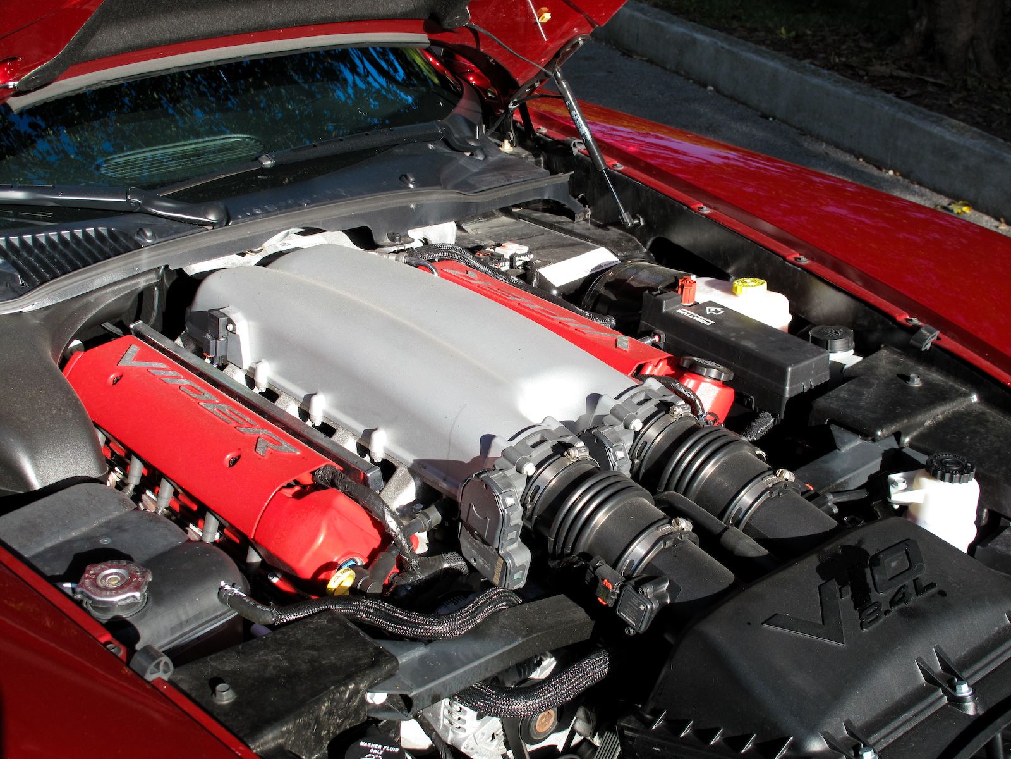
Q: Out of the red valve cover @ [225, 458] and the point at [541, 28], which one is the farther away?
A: point at [541, 28]
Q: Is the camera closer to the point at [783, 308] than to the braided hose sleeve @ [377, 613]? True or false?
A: False.
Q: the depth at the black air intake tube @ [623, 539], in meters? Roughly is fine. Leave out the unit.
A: 1.5
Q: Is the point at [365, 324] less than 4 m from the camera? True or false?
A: True.
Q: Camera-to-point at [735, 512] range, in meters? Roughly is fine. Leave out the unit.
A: 1.6
